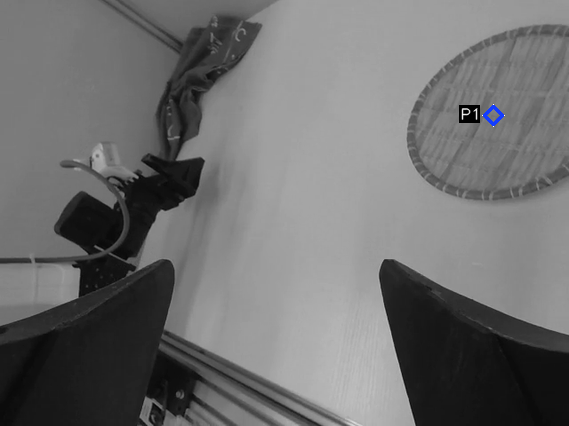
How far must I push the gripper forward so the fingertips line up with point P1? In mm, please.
214
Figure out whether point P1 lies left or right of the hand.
right
